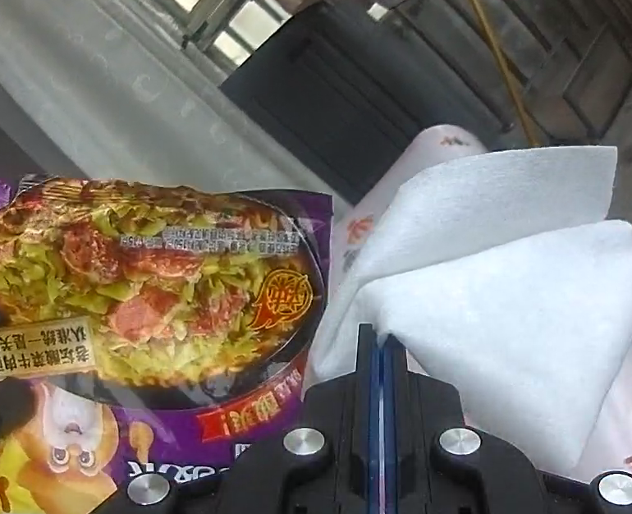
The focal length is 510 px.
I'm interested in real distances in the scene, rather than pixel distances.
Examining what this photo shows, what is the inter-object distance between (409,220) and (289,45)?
108.3cm

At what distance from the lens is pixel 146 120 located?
3.660 ft

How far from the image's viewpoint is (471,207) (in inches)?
5.44

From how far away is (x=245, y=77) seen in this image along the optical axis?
1.16m

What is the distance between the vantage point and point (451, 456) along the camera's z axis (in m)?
0.07

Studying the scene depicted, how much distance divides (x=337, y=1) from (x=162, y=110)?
487 millimetres

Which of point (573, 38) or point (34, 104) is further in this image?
point (573, 38)

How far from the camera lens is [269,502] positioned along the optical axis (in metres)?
0.07

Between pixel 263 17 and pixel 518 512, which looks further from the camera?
pixel 263 17

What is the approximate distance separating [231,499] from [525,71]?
181.0 cm

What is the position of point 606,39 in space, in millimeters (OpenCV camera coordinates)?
(812, -615, 1163)

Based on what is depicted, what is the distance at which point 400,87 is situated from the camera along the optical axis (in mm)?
1130

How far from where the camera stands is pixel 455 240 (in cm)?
13.9

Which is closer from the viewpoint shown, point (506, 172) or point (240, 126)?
point (506, 172)

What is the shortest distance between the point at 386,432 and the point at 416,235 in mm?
66

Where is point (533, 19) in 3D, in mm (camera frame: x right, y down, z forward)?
(738, -822, 1493)

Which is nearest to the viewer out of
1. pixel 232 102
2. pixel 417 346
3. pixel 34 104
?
pixel 417 346

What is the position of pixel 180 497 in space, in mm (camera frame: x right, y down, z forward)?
(-23, 39, 75)

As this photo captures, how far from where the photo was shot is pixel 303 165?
124.3cm

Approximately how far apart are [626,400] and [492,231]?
0.18 metres

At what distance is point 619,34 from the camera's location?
4.236 ft

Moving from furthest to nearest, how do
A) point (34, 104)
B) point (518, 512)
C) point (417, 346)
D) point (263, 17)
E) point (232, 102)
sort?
point (263, 17) > point (232, 102) > point (34, 104) > point (417, 346) > point (518, 512)

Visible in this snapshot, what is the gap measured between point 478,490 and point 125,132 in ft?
3.96
